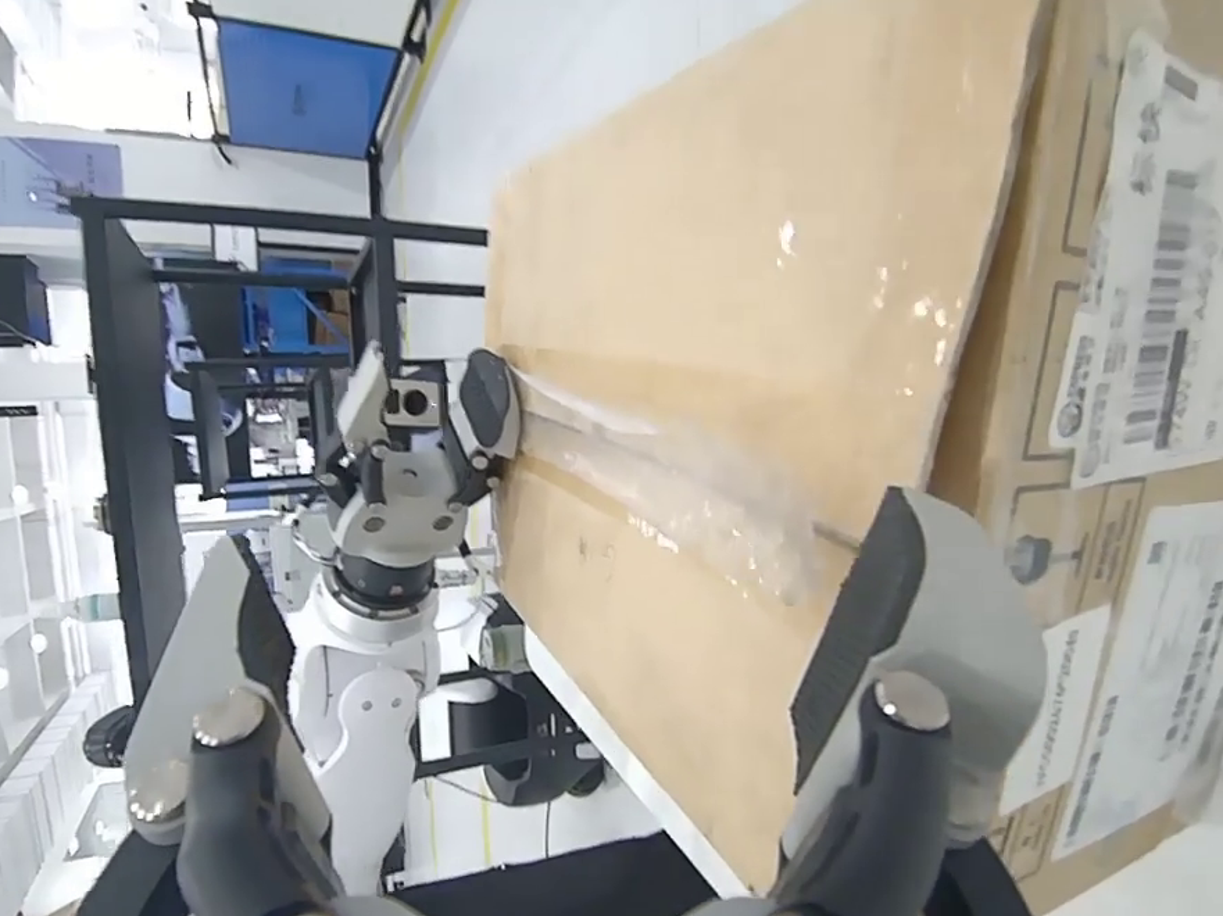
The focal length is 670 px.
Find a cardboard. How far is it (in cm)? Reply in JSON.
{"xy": [822, 253], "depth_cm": 16.2}
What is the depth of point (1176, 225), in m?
0.130
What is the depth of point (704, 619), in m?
0.222
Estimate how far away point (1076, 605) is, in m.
0.143
